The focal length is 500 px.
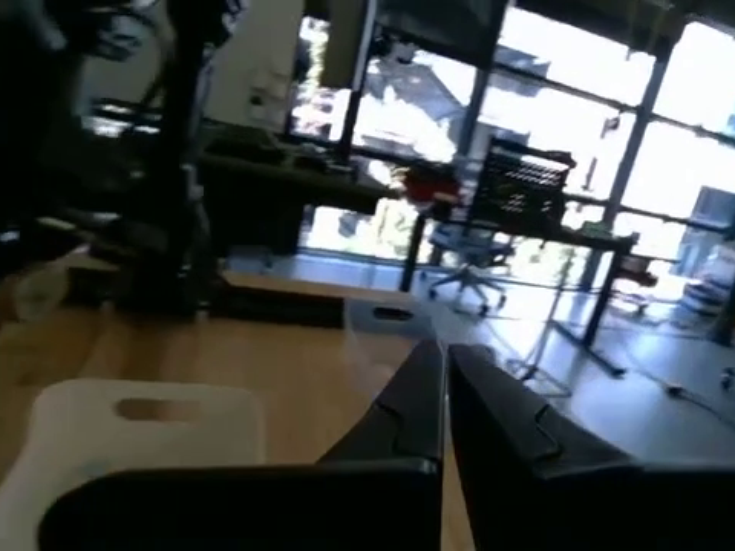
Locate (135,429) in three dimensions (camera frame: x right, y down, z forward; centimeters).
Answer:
(-16.1, 10.8, 35.9)

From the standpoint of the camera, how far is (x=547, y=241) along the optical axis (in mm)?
2534

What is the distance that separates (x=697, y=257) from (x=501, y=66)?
271.8 cm

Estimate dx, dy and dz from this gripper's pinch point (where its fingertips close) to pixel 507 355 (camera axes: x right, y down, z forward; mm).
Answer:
(811, 456, 2759)

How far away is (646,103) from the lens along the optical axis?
3825mm

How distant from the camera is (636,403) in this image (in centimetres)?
260.9

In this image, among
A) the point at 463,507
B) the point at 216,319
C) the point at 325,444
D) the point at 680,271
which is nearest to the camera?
the point at 463,507

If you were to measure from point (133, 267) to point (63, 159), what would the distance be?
351 millimetres

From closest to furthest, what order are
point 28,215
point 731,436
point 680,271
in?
1. point 28,215
2. point 731,436
3. point 680,271

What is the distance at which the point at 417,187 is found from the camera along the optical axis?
2667 mm

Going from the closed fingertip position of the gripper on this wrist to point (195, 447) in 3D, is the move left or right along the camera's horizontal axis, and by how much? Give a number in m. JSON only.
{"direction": "left", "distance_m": 0.143}

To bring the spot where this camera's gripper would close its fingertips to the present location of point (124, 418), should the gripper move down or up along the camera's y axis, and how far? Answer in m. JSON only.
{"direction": "down", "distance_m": 0.082}

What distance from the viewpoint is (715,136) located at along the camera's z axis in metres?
4.04

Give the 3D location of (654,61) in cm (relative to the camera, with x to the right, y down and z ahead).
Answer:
(227.0, -169.2, 370.8)

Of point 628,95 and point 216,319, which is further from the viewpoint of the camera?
point 628,95

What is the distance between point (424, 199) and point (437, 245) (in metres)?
1.06

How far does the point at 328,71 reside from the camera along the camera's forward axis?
1.23 metres

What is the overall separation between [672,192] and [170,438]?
486.0 cm

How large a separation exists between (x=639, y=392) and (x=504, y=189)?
4.900 ft

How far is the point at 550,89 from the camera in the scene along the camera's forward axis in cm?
366.4

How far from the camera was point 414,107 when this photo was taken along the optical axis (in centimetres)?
354.9

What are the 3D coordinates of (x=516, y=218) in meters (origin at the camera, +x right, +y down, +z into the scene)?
(0.754, -0.289, 2.438)

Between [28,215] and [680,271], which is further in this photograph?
[680,271]

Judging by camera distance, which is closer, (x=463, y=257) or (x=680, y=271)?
(x=463, y=257)

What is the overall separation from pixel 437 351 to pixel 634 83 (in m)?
4.49

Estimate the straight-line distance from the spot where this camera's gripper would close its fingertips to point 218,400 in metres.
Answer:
0.30

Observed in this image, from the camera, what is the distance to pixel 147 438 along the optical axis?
1.183 feet
